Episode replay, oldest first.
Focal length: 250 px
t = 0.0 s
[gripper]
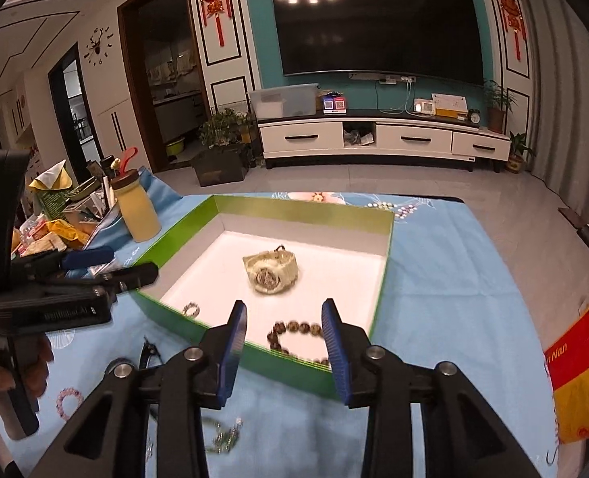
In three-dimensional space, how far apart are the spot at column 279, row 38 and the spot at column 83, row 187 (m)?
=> 1.751
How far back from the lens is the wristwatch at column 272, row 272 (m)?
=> 0.276
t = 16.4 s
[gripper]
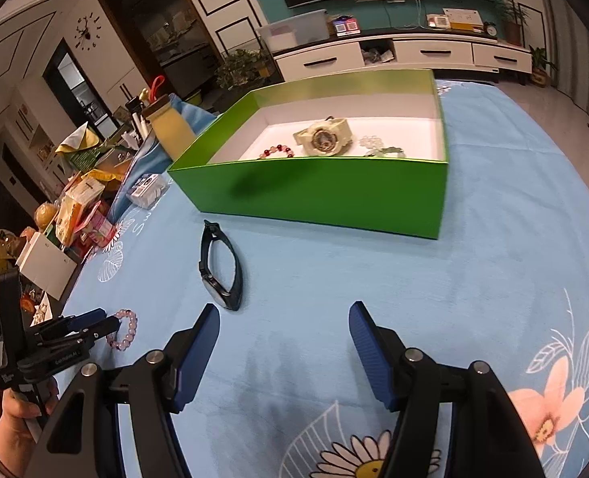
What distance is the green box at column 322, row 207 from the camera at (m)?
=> 0.200
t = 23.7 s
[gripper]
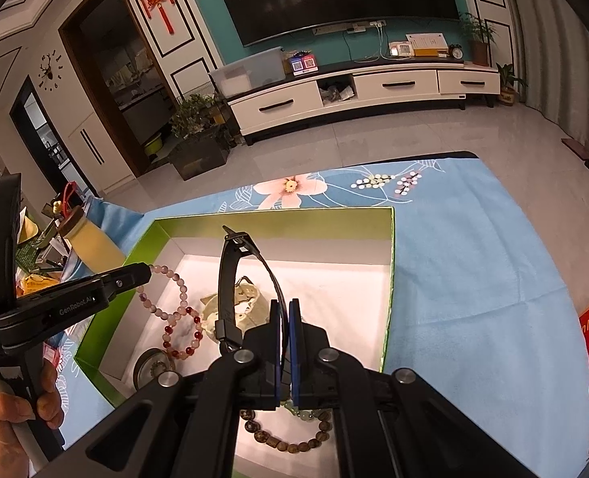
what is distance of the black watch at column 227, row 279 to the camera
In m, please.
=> 0.134
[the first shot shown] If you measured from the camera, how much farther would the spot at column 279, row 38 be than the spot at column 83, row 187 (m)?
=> 0.955
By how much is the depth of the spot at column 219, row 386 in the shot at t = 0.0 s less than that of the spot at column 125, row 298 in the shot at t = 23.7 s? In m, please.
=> 0.169
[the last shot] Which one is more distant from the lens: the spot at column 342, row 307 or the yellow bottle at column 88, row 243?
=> yellow bottle at column 88, row 243
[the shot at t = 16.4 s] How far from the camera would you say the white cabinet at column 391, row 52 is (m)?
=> 1.286
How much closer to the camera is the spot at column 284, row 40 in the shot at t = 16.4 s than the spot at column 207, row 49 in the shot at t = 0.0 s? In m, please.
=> 0.240
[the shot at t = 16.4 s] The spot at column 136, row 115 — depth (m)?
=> 0.414
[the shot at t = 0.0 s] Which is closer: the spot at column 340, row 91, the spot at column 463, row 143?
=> spot at column 463, row 143
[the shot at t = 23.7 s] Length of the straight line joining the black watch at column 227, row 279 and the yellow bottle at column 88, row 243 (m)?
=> 0.354
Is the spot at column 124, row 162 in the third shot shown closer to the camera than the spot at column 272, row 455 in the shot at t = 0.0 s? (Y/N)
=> N
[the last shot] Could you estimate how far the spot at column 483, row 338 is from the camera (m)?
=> 0.147
